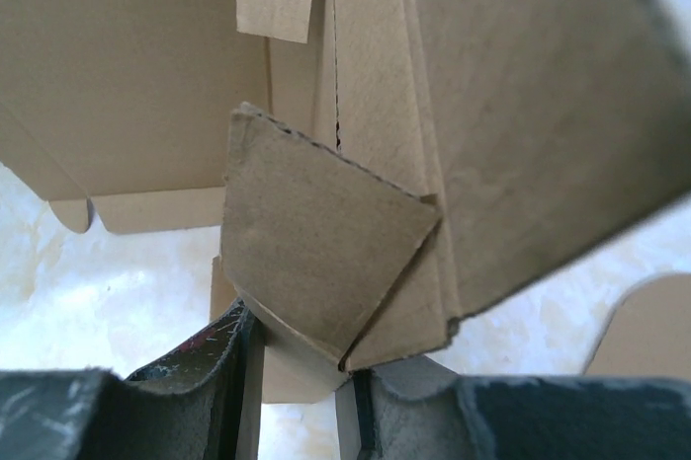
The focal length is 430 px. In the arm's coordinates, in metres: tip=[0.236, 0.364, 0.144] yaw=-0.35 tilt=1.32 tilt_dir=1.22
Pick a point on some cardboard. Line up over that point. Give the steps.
Cardboard: pixel (671, 315)
Going straight down, the gripper lands at: (301, 292)
Offset right in the picture: about 0.237 m
Offset up in the picture: about 0.026 m, after correcting for the viewing angle (in raw pixels, the point is below the landing spot)
Picture right, in the arm's axes = (cos(yaw), sin(yaw)) = (cos(-0.35), sin(-0.35)) = (0.939, -0.343)
Picture up, in the arm's axes = (-sin(yaw), cos(yaw)) = (0.343, 0.939)
Move = offset right * picture right + offset up * picture up = 0.237 * (0.939, -0.343) + 0.026 * (0.343, 0.939) = (0.231, -0.057) m
New position = tip + move = (0.236, 0.364) + (0.231, -0.057) = (0.467, 0.307) m
Distance to move = sqrt(0.231^2 + (-0.057)^2) = 0.238 m
Lined up to begin with (within 0.02 m)? 0.238 >= 0.02, so no
